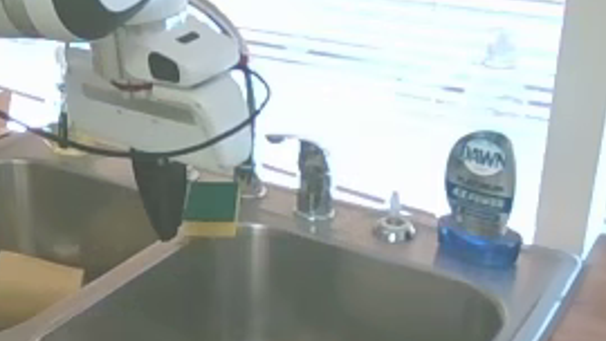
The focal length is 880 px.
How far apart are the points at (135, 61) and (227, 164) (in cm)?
11.2
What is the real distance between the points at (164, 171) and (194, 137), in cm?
6.9
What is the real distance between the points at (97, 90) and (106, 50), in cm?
8.4
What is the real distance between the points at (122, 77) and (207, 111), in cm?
8.1
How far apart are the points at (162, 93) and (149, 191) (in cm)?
12.8
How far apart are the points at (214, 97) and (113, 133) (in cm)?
13.7
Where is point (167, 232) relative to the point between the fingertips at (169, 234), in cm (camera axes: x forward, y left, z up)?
-1.8, 0.1, 0.3
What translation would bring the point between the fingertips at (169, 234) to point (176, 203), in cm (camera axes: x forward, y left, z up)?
-2.7, -0.8, 3.0
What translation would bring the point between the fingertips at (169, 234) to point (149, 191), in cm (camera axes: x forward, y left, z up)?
-2.6, 1.7, 4.0
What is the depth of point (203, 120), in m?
0.704
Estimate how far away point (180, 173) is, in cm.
80.2
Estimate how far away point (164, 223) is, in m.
0.820
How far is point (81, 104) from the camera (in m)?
0.818
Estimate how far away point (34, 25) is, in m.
0.626
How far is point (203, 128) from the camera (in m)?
0.714
